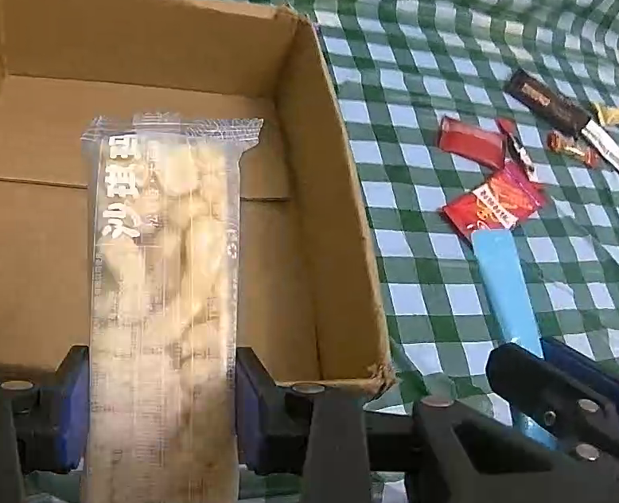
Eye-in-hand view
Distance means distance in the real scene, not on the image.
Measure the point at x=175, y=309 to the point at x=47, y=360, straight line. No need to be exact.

26 centimeters

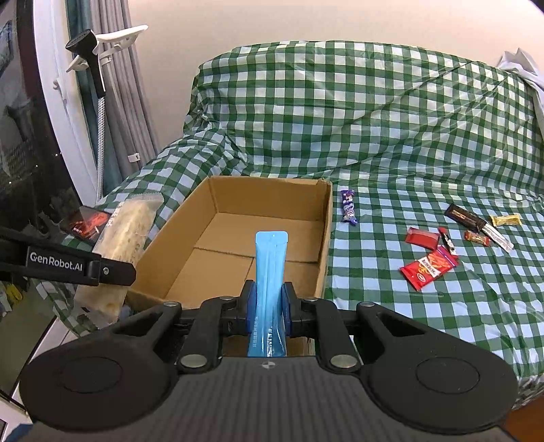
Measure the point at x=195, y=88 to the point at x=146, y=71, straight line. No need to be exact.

39 centimeters

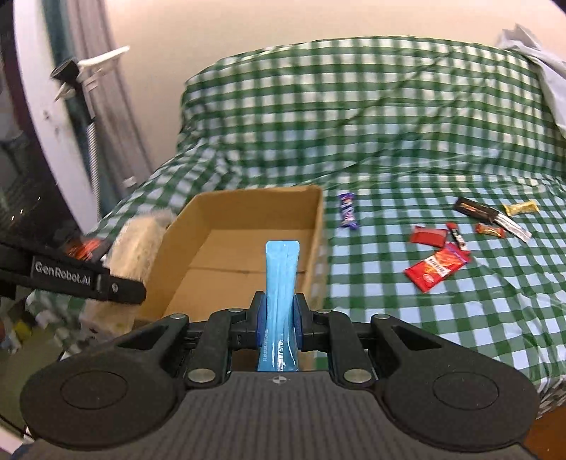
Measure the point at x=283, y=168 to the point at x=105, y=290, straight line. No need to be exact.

69 centimeters

